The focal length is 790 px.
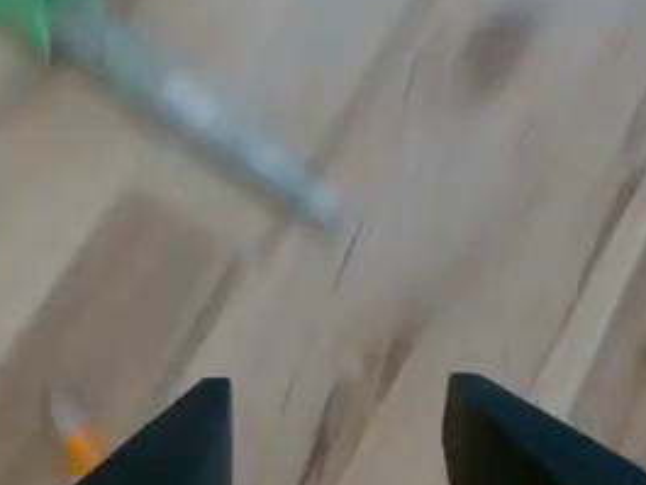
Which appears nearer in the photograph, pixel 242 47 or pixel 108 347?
pixel 108 347

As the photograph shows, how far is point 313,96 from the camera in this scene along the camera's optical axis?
0.234 m

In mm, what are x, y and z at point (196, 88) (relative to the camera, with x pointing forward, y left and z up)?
(228, 37, 44)

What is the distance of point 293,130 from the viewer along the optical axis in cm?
22.9

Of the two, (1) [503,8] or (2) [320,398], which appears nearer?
(2) [320,398]

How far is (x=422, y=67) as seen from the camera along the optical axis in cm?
24.4

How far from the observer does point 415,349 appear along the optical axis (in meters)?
0.212

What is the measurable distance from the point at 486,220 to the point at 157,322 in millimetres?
97

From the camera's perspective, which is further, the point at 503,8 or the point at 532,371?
the point at 503,8

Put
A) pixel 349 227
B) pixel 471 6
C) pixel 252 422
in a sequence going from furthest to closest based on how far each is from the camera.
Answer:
pixel 471 6, pixel 349 227, pixel 252 422

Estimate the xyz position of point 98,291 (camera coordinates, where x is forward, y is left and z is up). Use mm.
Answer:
(203, 59, -13)

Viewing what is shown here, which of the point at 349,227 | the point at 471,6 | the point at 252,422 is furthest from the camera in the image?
the point at 471,6

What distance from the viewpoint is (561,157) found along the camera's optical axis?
24.1cm

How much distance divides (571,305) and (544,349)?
1.6cm

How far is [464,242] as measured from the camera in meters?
0.226

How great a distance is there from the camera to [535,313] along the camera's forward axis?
0.222m

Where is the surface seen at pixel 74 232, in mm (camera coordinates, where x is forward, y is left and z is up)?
(207, 66, 3)

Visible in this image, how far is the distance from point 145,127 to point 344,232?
63 mm

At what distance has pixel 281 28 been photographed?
0.789 ft

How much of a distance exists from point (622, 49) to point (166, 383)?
17.6cm

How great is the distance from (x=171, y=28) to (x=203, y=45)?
1.1 cm

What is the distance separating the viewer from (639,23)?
0.867 feet

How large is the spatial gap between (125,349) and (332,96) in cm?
9.5
